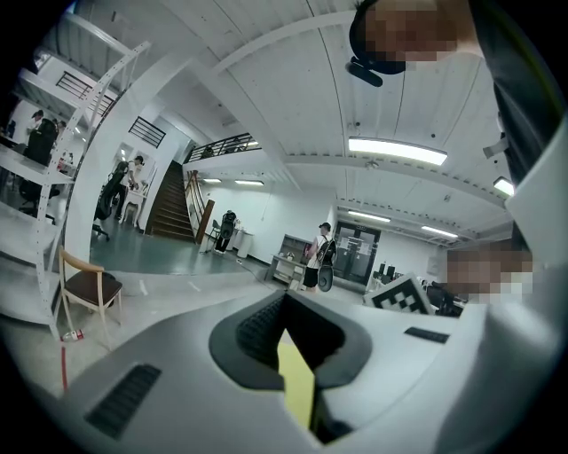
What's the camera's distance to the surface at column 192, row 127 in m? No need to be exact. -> ~4.5 meters
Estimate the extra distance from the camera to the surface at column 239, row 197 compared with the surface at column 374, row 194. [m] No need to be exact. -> ~1.7 meters
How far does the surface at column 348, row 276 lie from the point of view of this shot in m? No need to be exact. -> ~4.8 meters
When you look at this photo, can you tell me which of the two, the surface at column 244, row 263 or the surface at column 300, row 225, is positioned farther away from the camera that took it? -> the surface at column 300, row 225
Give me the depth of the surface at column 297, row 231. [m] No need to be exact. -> ~3.5 meters
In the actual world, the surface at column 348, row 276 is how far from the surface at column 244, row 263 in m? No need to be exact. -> ~4.1 meters
